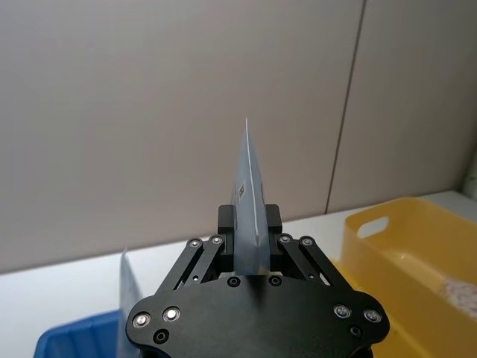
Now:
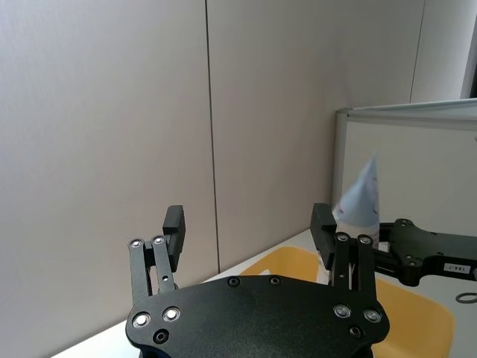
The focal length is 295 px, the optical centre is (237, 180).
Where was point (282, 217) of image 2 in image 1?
[406, 173]
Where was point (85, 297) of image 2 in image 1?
[210, 201]
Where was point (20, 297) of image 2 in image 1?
[164, 185]
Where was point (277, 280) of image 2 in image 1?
on the gripper
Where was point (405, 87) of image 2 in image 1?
out of view
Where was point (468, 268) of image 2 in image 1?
out of view
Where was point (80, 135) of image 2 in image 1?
[231, 43]
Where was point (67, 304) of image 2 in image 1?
[196, 203]
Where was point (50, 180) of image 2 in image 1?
[200, 83]
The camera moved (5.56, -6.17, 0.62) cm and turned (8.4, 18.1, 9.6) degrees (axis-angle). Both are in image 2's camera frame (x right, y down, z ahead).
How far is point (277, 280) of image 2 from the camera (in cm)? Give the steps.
In image 1: it moves with the camera, so can't triangulate
Depth ≈ 12.7 cm
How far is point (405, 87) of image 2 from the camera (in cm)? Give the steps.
In image 1: out of view, so can't triangulate
Depth ≈ 123.9 cm
